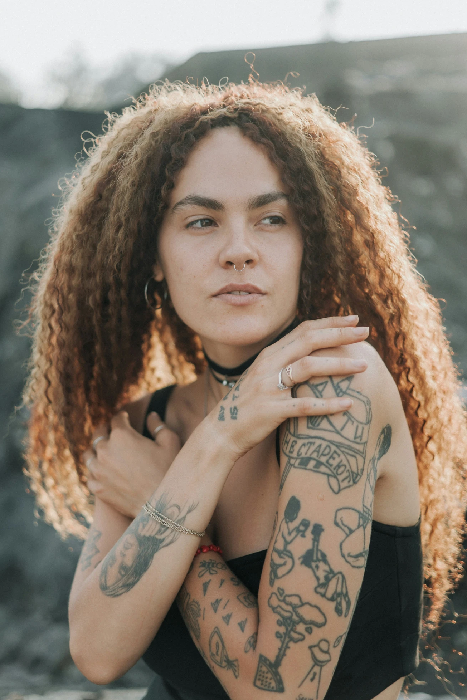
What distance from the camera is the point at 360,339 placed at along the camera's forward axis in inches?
58.4

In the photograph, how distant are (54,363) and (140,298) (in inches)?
15.2

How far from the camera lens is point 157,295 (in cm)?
231

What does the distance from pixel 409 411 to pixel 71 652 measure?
113 cm

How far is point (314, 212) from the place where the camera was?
1.84m

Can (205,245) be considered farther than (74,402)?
No

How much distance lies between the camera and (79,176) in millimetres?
2345

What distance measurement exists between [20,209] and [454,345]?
4.98 m

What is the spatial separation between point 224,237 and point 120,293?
0.59 m

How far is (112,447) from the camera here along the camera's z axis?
79.4 inches

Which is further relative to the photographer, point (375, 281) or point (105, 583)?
point (375, 281)

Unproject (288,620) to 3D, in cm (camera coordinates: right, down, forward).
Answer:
(11, 53, 134)

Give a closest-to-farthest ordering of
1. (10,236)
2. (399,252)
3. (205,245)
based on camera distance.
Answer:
(205,245) < (399,252) < (10,236)

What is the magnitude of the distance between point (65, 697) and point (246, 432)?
198cm

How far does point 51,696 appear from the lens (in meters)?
2.85

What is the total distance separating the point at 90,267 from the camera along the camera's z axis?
7.38ft

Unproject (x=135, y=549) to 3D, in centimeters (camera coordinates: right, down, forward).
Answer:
(-22, 46, 155)

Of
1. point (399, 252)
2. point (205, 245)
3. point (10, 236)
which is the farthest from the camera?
point (10, 236)

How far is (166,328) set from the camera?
2521 millimetres

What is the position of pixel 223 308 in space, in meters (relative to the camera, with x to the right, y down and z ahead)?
(-0.03, -0.10, 1.76)

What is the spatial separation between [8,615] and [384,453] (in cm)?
513

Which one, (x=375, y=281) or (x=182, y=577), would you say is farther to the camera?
(x=375, y=281)

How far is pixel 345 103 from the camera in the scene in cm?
800
